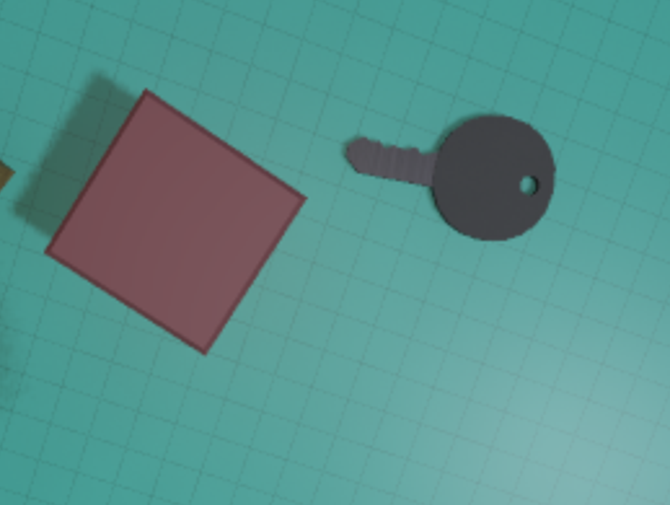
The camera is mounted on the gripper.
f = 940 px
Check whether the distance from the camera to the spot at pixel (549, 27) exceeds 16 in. No
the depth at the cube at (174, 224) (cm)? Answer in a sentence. The estimated depth of the cube at (174, 224) from the camera is 16.5 cm.
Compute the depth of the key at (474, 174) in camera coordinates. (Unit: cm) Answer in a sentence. The key at (474, 174) is at a depth of 20.1 cm.
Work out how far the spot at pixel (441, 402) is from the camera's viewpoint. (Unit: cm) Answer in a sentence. The camera sees the spot at pixel (441, 402) at a depth of 20.3 cm.
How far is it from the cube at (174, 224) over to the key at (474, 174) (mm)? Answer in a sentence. The key at (474, 174) lies at a distance from the cube at (174, 224) of about 68 mm.
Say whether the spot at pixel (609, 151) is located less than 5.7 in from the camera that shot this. No
